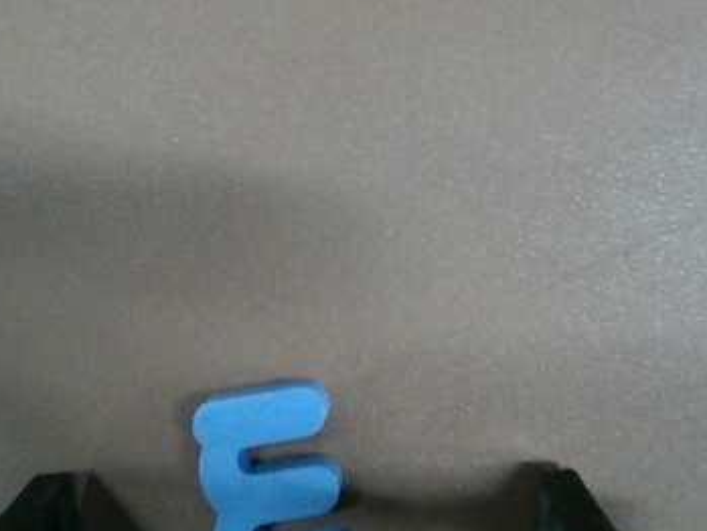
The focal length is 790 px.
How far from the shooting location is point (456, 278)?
15.0 cm

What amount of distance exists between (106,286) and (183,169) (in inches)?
1.08

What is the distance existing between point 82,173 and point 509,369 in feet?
0.30

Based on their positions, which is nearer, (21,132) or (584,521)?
(584,521)

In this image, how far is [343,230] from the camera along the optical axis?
0.15 metres

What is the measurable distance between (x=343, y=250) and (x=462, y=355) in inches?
1.19

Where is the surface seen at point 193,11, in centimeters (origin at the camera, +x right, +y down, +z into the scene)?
(-3.2, -5.0, 15.1)

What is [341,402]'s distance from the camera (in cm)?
15.3

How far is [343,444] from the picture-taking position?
0.502 ft

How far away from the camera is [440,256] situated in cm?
15.0

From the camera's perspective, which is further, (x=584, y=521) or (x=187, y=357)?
(x=187, y=357)

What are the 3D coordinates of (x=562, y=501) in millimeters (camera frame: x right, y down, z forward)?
(36, 40, 137)

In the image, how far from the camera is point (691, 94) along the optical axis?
0.480 feet

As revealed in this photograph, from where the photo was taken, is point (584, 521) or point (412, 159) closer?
point (584, 521)

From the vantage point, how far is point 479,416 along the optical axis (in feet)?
0.50

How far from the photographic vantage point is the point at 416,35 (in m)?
0.15

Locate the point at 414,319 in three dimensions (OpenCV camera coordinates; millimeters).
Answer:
(12, 10, 151)

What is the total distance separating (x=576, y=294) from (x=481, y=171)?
0.03 m

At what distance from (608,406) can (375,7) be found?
0.09m

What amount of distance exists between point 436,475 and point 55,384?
0.249 feet

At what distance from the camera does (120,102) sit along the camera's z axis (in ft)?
0.50
